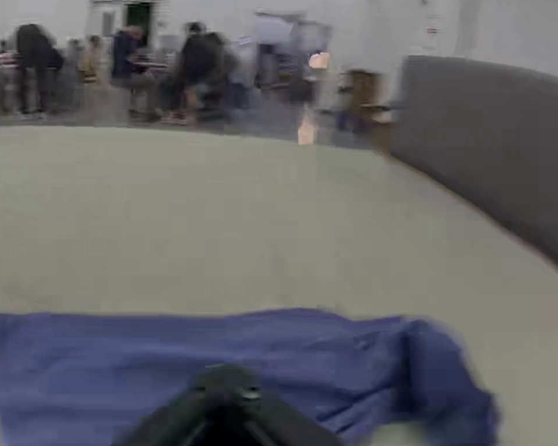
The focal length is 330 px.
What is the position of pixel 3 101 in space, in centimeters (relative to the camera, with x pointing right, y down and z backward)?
(-387.6, -179.3, -337.4)

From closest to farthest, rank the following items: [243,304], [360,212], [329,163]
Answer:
[243,304], [360,212], [329,163]

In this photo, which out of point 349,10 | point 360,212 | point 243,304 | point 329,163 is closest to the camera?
point 243,304

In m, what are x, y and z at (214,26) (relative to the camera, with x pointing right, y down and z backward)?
(-1.211, -4.091, -5.970)

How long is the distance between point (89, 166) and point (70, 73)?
402.0 cm

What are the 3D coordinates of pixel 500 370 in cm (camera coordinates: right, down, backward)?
(32.0, 20.3, -37.5)

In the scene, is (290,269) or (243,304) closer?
(243,304)

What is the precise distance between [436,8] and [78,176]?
8.91m

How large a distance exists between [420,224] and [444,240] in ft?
0.27

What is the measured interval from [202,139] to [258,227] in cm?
74.3

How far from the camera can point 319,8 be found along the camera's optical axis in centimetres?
639.4

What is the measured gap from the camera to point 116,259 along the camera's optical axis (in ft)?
1.45

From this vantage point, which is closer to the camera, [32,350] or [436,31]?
[32,350]

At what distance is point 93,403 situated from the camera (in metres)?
0.23

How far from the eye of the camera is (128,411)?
24.0cm

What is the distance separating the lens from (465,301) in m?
0.53

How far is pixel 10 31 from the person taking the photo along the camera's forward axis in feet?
14.53

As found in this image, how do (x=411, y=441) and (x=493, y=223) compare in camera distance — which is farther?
(x=493, y=223)

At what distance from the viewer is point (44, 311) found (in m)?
0.31

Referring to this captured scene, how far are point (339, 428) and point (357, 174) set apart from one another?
97.8 centimetres

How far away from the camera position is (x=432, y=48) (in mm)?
6860

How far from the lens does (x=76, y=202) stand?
22.48 inches

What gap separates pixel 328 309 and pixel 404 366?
141mm
